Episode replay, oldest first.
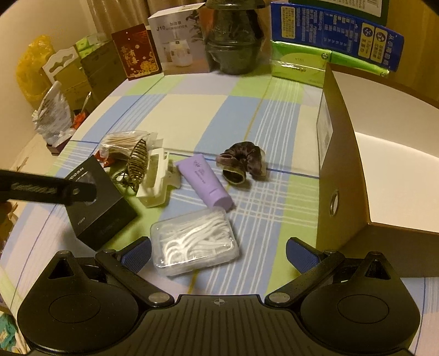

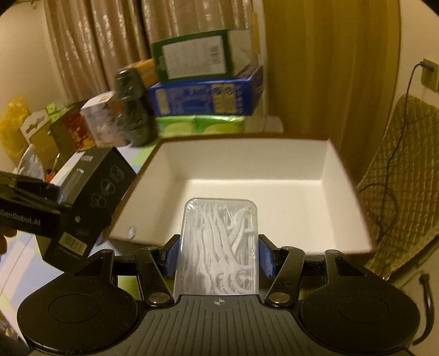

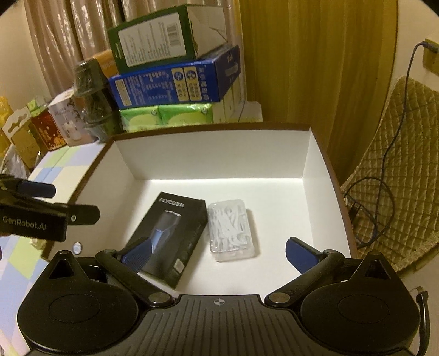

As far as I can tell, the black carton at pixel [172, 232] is 263 mm from the camera.
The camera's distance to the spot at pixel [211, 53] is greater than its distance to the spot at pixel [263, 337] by 332 mm.
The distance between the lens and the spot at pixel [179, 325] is 45 mm.
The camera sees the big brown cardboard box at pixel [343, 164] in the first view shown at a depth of 150 mm.
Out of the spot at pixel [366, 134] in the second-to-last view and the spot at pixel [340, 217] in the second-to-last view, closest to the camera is the spot at pixel [340, 217] in the second-to-last view.
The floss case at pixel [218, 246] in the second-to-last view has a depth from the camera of 122 mm.
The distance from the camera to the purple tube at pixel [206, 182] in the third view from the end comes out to 241 mm.
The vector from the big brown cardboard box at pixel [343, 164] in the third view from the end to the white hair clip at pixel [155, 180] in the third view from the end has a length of 212 mm.
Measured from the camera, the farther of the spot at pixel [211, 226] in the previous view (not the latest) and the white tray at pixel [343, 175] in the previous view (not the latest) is the white tray at pixel [343, 175] in the previous view (not the latest).
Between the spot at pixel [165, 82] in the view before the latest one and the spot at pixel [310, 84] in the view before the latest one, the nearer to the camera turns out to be the spot at pixel [165, 82] in the view before the latest one.
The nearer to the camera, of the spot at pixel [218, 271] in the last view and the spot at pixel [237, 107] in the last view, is the spot at pixel [218, 271] in the last view.
